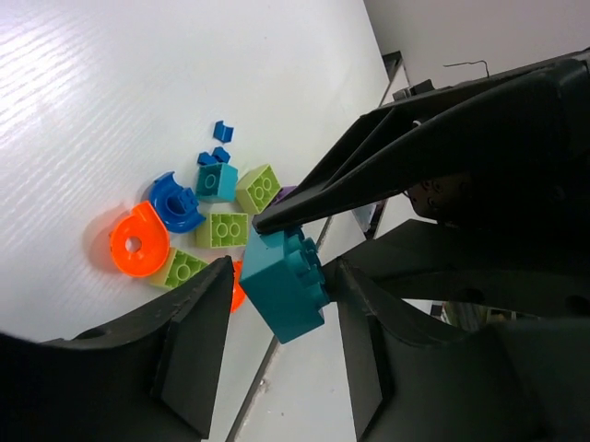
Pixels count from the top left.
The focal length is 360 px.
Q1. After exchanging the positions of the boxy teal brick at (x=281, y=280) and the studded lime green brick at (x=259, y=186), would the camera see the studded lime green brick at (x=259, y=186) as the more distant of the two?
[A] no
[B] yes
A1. [A]

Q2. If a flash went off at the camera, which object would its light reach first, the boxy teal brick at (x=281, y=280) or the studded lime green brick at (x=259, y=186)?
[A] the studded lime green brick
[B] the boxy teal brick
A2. [B]

